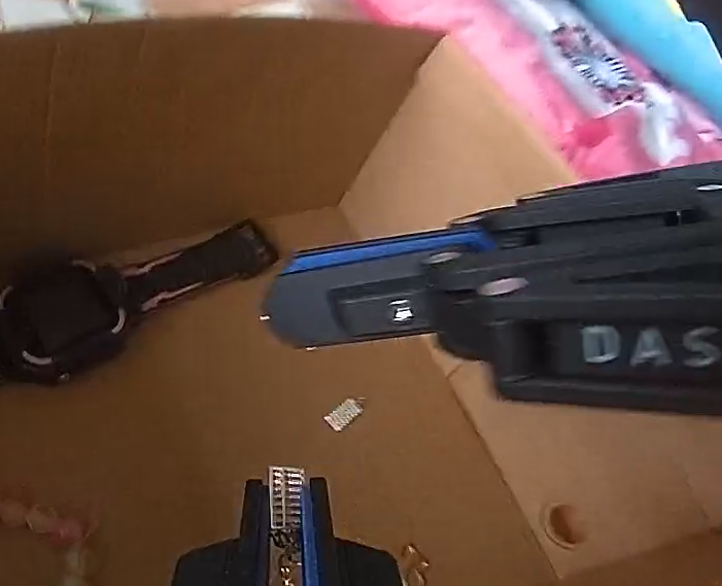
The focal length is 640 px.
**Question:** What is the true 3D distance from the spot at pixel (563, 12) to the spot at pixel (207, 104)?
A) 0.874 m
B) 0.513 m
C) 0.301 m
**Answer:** B)

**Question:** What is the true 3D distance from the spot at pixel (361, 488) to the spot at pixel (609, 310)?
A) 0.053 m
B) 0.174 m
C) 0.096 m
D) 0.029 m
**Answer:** B)

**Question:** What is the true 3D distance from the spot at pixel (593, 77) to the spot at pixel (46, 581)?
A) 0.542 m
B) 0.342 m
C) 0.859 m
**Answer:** A)

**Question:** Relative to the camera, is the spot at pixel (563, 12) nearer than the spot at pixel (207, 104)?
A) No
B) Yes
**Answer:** A)

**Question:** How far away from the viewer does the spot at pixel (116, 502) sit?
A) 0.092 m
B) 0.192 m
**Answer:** B)

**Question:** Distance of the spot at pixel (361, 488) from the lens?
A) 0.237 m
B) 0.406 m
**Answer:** A)

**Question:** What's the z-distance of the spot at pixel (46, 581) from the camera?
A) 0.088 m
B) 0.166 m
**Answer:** B)

